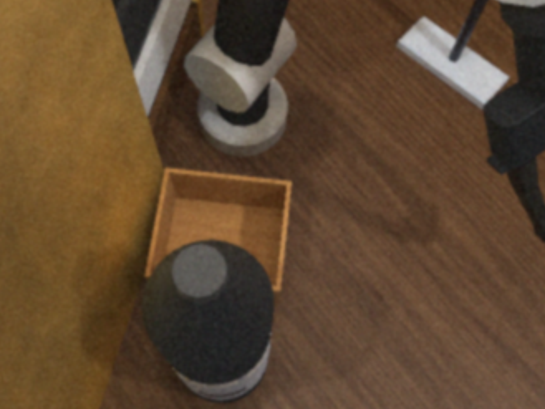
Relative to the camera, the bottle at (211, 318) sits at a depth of 39.6 cm.
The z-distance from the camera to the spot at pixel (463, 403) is 65.1 cm.
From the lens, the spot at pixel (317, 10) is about 81.6 cm away.
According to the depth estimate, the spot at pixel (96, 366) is 59.6 cm from the camera.
